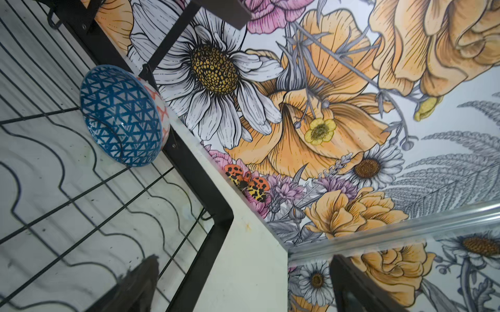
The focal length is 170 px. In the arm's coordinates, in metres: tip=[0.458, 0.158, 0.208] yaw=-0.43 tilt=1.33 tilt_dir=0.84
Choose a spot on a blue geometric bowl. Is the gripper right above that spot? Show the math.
Blue geometric bowl: pixel (118, 107)
Where the gripper would land: (104, 298)
Gap right in the picture ≈ -0.087 m, ignoring height (the point only appears right of the landing spot because of the viewpoint)
Gap up in the picture ≈ 0.200 m
Picture right, in the arm's axes = (cos(yaw), sin(yaw)) = (cos(-0.43), sin(-0.43)) = (0.909, -0.417)
Picture up, in the arm's axes = (-sin(yaw), cos(yaw)) = (0.417, 0.909)
Move = gap right * picture right + gap up * picture up = -0.087 * (0.909, -0.417) + 0.200 * (0.417, 0.909) = (0.004, 0.218) m
Goal = tip + move = (0.458, 0.158) + (0.004, 0.218) = (0.462, 0.376) m
Distance to move = sqrt(0.004^2 + 0.218^2) = 0.218 m
Lined up (within 0.02 m)? 0.218 >= 0.02, so no
